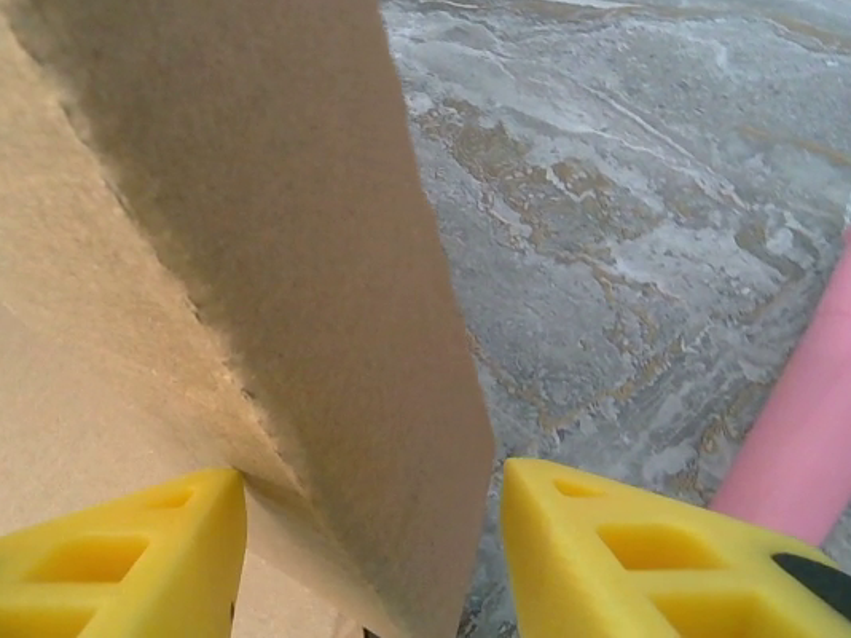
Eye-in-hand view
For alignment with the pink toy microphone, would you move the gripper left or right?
Right
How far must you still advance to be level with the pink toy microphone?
Approx. 53 millimetres
